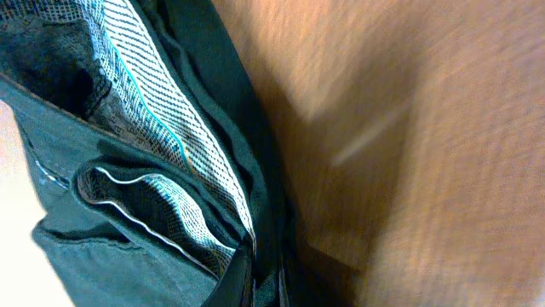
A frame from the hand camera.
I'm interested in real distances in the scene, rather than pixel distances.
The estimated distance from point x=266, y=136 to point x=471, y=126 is 59mm.
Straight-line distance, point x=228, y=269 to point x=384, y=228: 44mm.
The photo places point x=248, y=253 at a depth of 81mm.
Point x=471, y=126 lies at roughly 57mm from the camera.
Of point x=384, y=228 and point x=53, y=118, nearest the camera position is point x=384, y=228.
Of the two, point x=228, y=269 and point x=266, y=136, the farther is point x=266, y=136.
